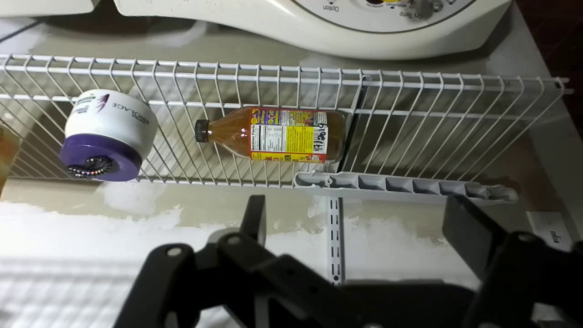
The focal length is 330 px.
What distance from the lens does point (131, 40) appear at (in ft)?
2.808

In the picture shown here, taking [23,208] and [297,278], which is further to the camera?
[23,208]

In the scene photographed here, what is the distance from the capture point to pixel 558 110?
765mm

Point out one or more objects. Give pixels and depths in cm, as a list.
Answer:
- bottle [289,135]: 40.9 cm
- rack [391,84]: 40.8 cm

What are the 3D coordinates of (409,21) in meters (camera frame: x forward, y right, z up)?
(0.515, 0.178, 0.224)

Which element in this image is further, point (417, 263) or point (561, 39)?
point (561, 39)

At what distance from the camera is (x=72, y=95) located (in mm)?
443

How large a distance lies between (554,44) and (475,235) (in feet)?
3.458

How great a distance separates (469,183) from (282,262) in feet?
1.966

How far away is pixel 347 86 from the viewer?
16.41 inches

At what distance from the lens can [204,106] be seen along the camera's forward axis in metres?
0.454

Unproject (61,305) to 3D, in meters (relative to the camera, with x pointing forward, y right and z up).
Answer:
(0.565, -0.393, -0.235)

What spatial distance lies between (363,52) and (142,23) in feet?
2.141

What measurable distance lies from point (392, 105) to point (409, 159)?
16.5 centimetres

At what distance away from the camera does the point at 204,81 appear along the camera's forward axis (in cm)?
41.8

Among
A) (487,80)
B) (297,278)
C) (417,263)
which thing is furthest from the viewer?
(417,263)

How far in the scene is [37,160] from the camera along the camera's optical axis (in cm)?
60.2

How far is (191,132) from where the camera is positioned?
514mm
